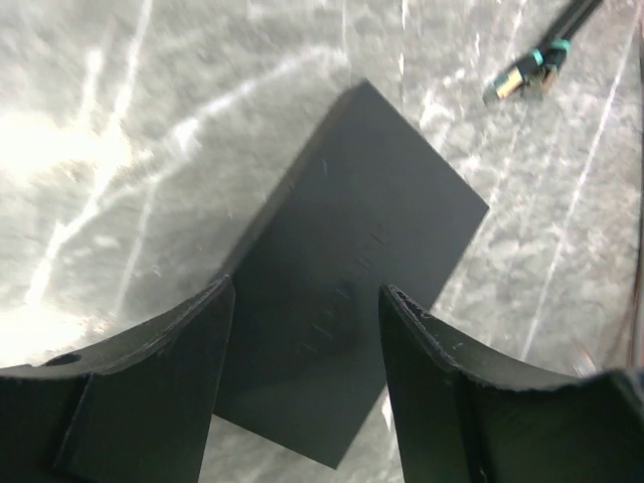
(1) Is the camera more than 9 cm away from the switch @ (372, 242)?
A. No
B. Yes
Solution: B. Yes
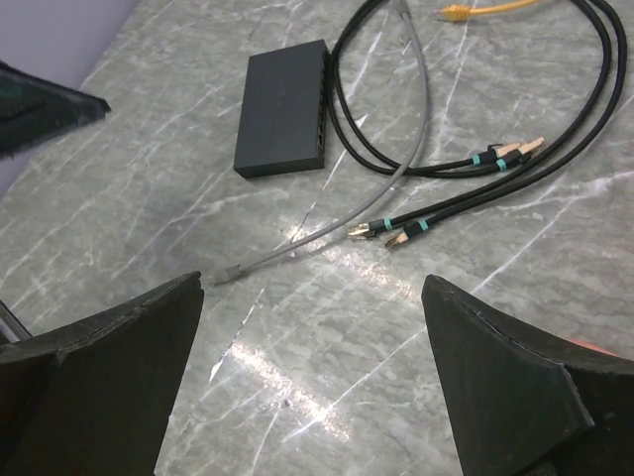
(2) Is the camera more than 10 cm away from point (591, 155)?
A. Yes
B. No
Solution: A. Yes
